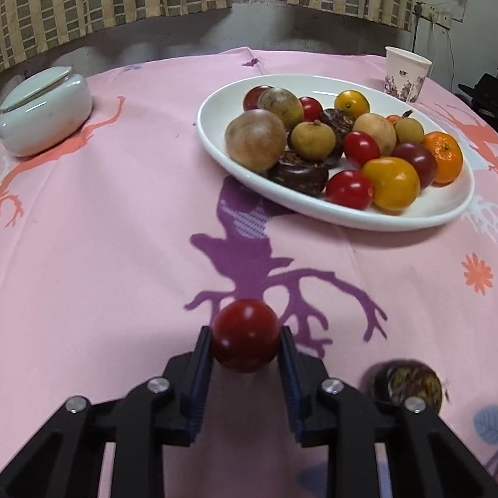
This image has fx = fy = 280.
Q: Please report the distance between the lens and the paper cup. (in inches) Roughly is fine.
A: The distance from the camera to the paper cup is 11 inches.
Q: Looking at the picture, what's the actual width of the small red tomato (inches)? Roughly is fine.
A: The small red tomato has a width of 1 inch.
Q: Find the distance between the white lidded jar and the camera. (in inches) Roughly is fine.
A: The photo places the white lidded jar at a depth of 9 inches.
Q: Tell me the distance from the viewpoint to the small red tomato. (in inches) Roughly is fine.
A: The depth of the small red tomato is 4 inches.
